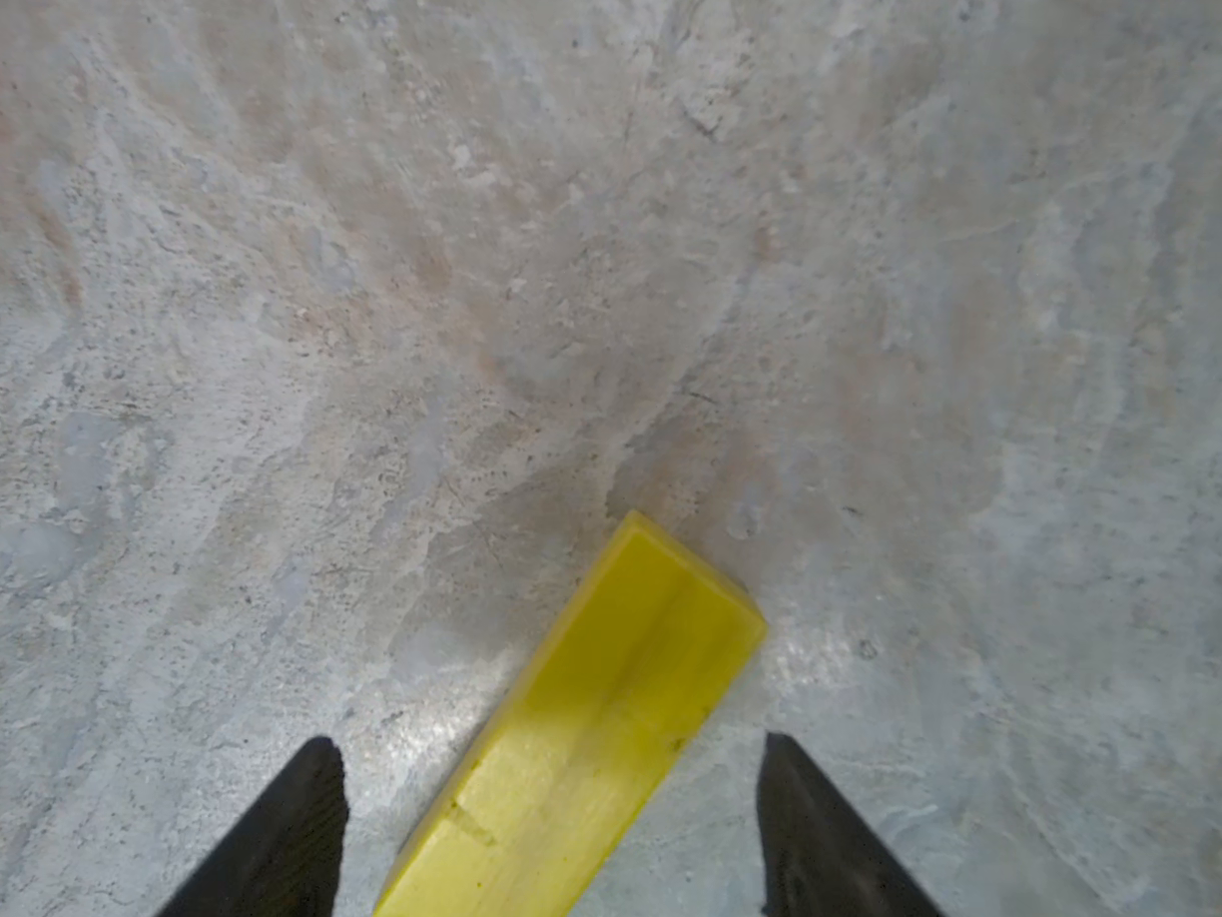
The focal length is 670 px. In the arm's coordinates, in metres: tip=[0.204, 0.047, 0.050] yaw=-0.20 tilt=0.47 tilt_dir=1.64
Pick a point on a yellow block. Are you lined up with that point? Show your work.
Yellow block: at (659, 630)
Where the gripper would land: (565, 674)
Error right in the picture ≈ 0.018 m
Error up in the picture ≈ 0.009 m
Picture right, in the arm's axes = (cos(yaw), sin(yaw)) = (cos(-0.20), sin(-0.20)) = (0.980, -0.199)
Picture up, in the arm's axes = (-sin(yaw), cos(yaw)) = (0.199, 0.980)
Move = error right * picture right + error up * picture up = 0.018 * (0.980, -0.199) + 0.009 * (0.199, 0.980) = (0.019, 0.005) m
New position = tip + move = (0.204, 0.047) + (0.019, 0.005) = (0.223, 0.052) m
Distance to move = sqrt(0.019^2 + 0.005^2) = 0.01965 m
Lined up (within 0.02 m)? 0.01965 < 0.02, so yes
